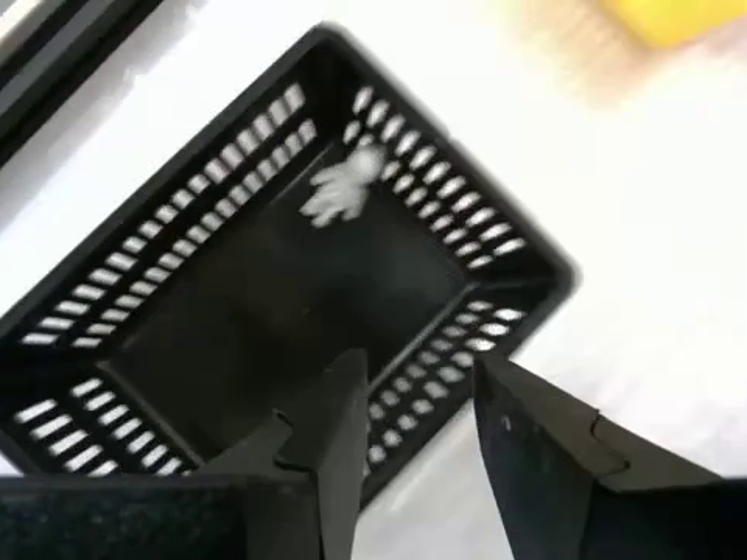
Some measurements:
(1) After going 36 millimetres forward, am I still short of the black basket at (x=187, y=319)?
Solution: Yes.
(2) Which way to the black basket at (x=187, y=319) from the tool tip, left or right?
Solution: left
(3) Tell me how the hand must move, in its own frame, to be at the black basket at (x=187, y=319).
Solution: 83 millimetres left, 23 millimetres down, 82 millimetres forward.
